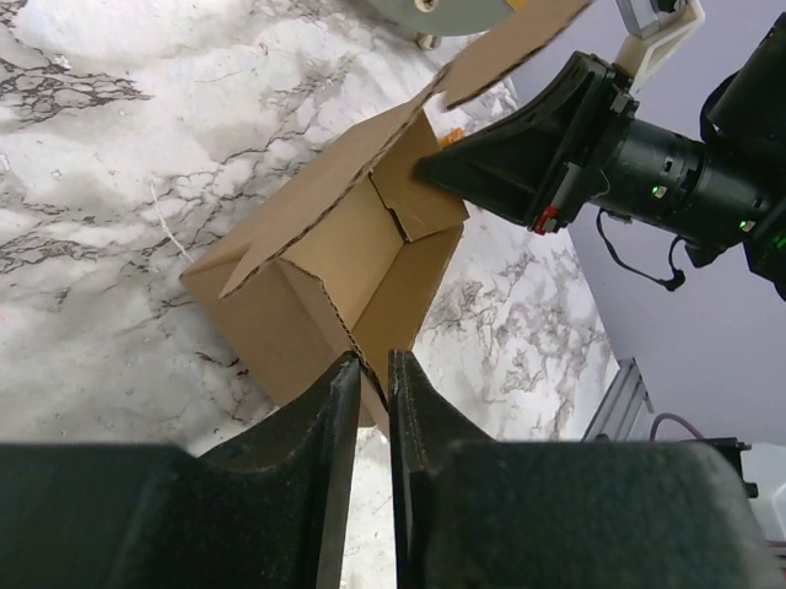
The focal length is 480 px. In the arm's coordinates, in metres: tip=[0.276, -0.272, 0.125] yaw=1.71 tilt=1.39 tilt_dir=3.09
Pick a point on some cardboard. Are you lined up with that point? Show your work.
Cardboard: at (332, 270)
Where the gripper would land if lowered vertically: (197, 414)
Offset right in the image ≈ 0.056 m
Offset up in the image ≈ 0.087 m
Image right, in the arm's axes = (cos(yaw), sin(yaw)) = (cos(1.71), sin(1.71)) = (-0.139, 0.990)
Image up, in the arm's axes = (-sin(yaw), cos(yaw)) = (-0.990, -0.139)
Move = offset right × image right + offset up × image up = 0.056 × (-0.139, 0.990) + 0.087 × (-0.990, -0.139) = (-0.094, 0.043) m
Goal = tip + move = (0.276, -0.272) + (-0.094, 0.043) = (0.182, -0.229) m
Length of the move = √((-0.094)² + 0.043²) = 0.103 m
Lined up (within 0.02 m)? 0.103 ≥ 0.02, so no
